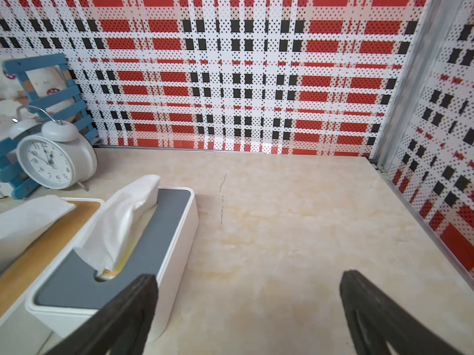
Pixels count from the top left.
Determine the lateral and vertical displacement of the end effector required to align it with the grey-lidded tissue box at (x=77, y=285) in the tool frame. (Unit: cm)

17.1 cm to the left / 9.5 cm down

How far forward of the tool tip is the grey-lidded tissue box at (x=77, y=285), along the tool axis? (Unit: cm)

6.9 cm

